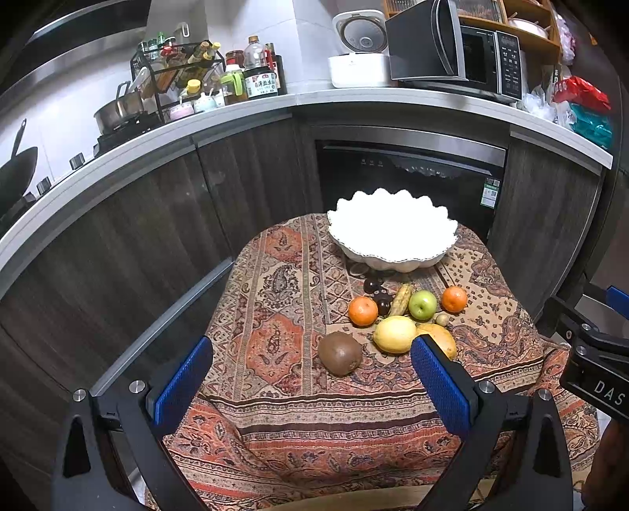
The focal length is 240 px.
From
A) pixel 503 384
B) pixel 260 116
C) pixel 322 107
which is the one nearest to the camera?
pixel 503 384

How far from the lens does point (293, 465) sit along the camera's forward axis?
0.221 metres

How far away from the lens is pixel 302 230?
2.025ft

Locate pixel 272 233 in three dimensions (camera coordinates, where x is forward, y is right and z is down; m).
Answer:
(0.627, -0.103, -0.090)

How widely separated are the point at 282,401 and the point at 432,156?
2.194 ft

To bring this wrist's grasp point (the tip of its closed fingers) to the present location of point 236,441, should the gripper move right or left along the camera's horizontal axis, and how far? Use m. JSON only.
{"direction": "left", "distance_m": 0.090}

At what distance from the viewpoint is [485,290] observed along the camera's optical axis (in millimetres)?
384

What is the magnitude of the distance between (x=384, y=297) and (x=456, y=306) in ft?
0.430

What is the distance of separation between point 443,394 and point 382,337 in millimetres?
252

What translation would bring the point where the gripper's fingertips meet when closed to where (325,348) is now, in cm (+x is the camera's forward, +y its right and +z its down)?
(17.9, 1.9, 7.3)

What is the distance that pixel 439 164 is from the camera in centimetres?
55.3

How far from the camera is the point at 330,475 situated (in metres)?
0.210

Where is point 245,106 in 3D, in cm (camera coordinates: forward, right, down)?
(49.4, -16.6, -40.4)

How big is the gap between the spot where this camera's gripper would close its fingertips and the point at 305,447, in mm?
217

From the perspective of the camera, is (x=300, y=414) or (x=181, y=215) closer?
(x=300, y=414)

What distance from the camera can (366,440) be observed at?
23.7 centimetres

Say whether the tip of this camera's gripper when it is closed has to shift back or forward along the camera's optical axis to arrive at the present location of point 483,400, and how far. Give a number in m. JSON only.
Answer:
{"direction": "back", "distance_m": 0.075}

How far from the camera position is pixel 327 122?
2.170 ft

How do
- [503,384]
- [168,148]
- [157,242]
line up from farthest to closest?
[157,242] → [168,148] → [503,384]

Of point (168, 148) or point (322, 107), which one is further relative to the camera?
point (322, 107)

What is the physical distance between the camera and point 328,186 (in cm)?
82.0

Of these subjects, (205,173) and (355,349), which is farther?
(205,173)

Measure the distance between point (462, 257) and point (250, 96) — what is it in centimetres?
77.7

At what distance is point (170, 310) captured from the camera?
0.527 meters

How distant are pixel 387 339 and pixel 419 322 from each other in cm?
9.3

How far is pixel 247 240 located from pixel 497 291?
0.652m

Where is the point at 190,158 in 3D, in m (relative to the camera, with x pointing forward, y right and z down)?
(0.454, -0.272, -0.244)
